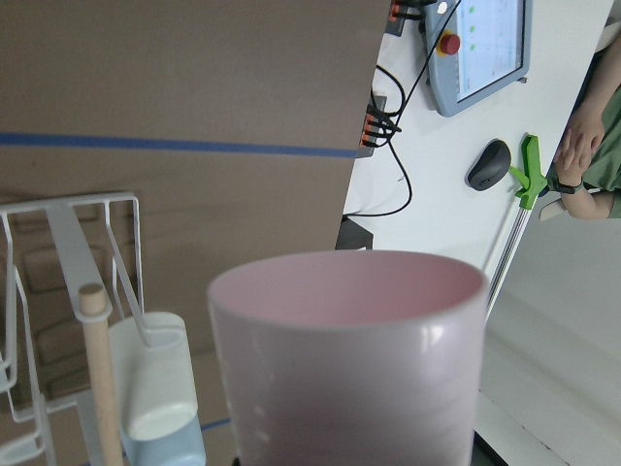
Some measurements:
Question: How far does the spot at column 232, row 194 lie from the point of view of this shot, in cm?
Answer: 48.1 centimeters

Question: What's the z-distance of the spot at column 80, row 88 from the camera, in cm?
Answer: 36.1 centimeters

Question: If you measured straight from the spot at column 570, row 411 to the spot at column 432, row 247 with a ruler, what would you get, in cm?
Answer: 150.0 centimeters

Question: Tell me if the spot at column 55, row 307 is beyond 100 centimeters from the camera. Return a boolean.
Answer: False

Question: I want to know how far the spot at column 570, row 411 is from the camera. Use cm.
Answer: 190.6 centimeters

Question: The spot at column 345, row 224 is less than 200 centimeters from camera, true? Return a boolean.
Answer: True

